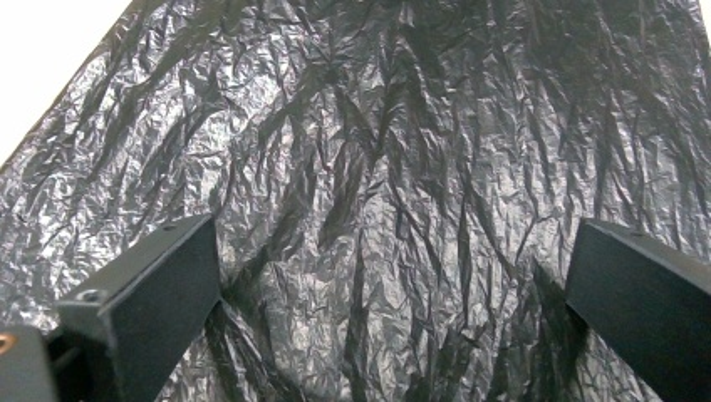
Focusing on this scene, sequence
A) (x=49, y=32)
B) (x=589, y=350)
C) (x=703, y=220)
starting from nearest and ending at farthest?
(x=589, y=350), (x=703, y=220), (x=49, y=32)

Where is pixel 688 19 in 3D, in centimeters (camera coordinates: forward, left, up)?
(15.1, -13.9, 7.6)

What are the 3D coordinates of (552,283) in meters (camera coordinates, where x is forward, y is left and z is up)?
(0.100, -0.055, -0.023)

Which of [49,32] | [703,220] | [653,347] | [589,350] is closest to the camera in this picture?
[653,347]

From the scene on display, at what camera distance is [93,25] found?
14.6 cm

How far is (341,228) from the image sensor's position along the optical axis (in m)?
0.117

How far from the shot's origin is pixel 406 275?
0.112m

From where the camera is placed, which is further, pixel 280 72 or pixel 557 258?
pixel 280 72

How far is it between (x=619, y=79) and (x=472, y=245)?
0.094m

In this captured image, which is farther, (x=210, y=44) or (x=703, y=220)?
(x=210, y=44)

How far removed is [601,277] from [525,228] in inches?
1.55

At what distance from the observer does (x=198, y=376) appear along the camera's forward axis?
9.0 centimetres

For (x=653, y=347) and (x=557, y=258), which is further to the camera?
(x=557, y=258)

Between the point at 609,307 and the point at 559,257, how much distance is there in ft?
0.110

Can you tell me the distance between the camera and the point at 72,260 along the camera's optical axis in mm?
105

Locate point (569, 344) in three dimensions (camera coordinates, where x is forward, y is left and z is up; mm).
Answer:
(94, -56, -37)

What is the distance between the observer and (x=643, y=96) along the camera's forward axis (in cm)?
13.7

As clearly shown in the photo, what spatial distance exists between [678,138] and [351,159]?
0.379 feet

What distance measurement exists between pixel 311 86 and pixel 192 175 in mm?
55

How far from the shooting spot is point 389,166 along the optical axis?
126 mm

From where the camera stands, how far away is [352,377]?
0.332 ft

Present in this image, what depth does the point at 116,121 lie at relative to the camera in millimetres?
131

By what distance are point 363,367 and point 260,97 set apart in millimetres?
101
